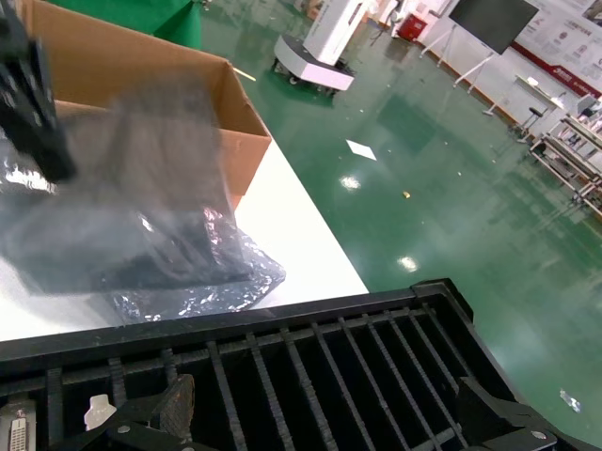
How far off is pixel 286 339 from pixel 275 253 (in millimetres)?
272

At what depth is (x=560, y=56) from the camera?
230.22 inches

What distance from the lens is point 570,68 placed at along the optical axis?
5.796m

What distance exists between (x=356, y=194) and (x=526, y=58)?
5.531 m

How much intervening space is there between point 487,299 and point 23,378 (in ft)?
8.536

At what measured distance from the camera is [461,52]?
6.545 m

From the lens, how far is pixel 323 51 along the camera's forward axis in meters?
3.128

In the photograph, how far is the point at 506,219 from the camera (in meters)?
3.570

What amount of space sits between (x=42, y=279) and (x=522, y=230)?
4.016 m

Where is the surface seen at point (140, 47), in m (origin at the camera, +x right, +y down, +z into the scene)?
(-0.266, -0.297, 0.599)

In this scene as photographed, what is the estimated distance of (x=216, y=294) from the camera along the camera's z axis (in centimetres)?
49.5

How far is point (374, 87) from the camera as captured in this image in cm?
451.2

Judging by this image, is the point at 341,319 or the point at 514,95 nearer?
the point at 341,319

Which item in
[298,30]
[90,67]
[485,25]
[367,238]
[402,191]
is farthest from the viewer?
[485,25]

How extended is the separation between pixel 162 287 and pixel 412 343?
328 mm

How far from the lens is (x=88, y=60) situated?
22.90 inches

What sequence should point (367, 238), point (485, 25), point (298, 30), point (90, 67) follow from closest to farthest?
point (90, 67) < point (367, 238) < point (298, 30) < point (485, 25)

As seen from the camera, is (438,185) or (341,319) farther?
(438,185)

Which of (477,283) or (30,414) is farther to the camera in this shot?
(477,283)

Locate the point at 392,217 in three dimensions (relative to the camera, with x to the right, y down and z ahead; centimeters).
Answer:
(61.4, -7.2, 252.7)

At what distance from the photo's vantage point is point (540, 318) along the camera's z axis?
257.6 cm

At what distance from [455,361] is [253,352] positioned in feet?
0.914

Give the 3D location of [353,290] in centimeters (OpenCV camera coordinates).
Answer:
(9.0, 11.3, 66.3)
